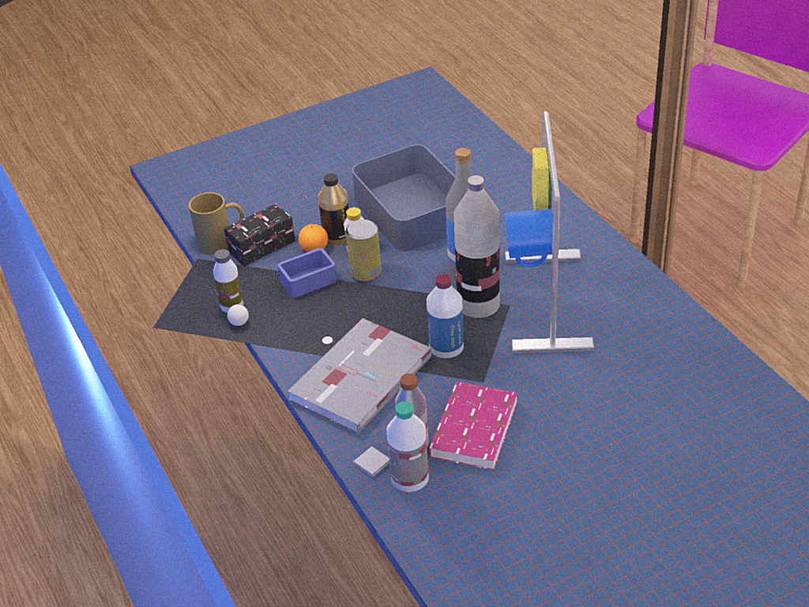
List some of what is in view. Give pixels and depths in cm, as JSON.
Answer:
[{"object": "bottle", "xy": [477, 250], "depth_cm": 246.8}, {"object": "mug", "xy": [211, 221], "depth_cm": 272.9}]

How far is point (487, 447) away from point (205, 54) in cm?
326.3

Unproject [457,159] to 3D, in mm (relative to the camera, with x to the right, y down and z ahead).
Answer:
(103, -284, 2503)

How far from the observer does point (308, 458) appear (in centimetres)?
345.0

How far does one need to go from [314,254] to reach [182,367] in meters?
1.18

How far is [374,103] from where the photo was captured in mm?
3215

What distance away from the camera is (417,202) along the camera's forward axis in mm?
2884

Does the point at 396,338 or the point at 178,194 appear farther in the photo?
the point at 178,194

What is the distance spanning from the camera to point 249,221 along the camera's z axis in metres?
2.76

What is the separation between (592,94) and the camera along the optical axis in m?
4.75

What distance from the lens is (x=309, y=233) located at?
8.972 feet

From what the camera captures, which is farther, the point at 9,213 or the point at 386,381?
the point at 386,381

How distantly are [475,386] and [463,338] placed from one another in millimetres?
135

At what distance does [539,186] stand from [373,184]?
2.070 ft

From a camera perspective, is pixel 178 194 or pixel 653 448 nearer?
pixel 653 448

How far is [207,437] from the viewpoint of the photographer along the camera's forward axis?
3531mm

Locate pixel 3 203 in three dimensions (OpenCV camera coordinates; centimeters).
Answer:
(-72.4, -18.0, 229.4)

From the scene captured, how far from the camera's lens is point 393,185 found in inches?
115.75
